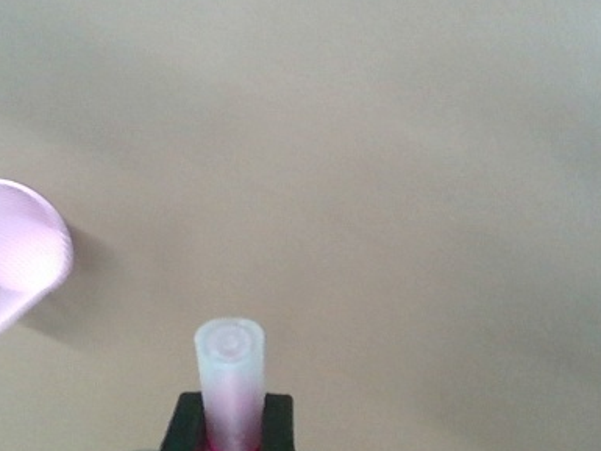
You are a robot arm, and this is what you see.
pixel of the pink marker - (230, 394)
